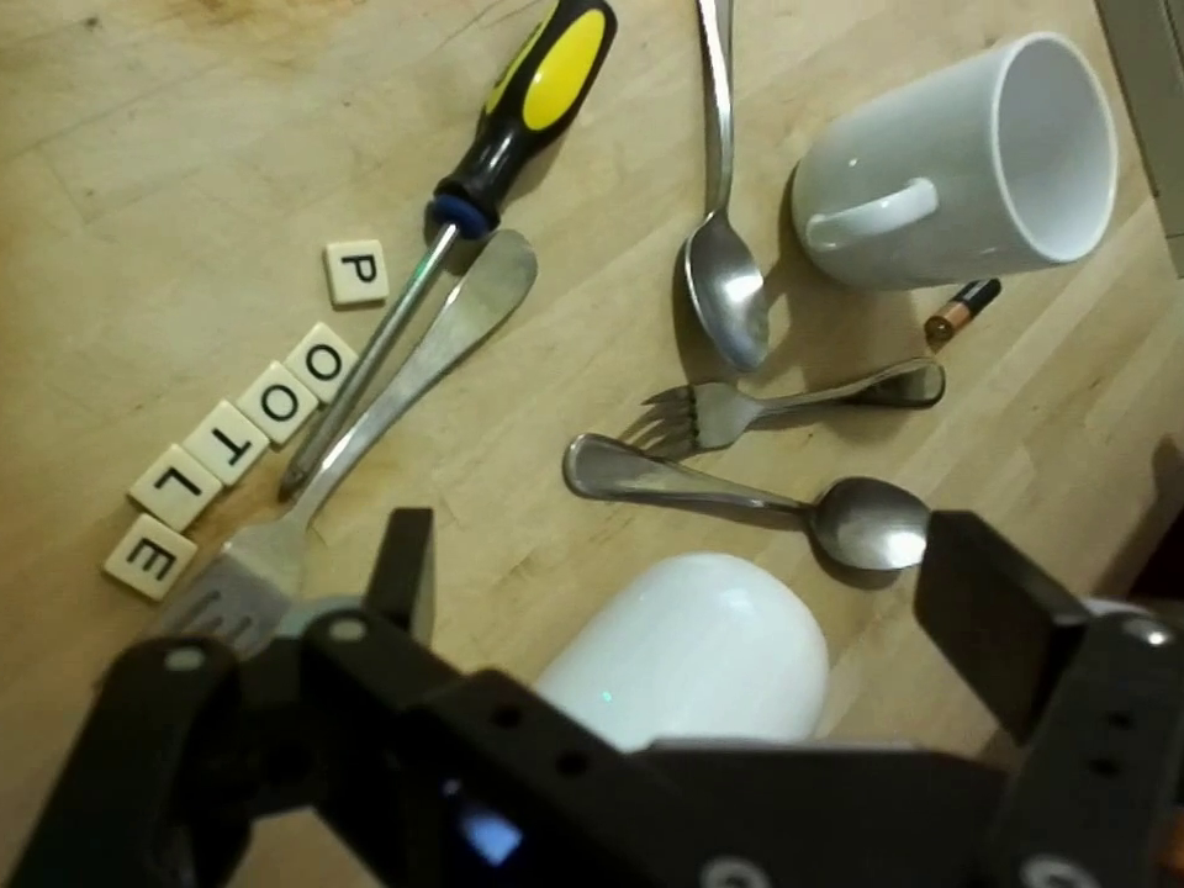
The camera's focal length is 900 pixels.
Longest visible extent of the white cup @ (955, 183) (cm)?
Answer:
12.5 cm.
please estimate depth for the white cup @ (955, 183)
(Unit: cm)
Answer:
31.2 cm.
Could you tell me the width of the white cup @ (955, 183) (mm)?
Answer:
78 mm.
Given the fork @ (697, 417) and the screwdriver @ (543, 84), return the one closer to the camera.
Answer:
The screwdriver.
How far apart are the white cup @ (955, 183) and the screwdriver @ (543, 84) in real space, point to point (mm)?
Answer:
146 mm.
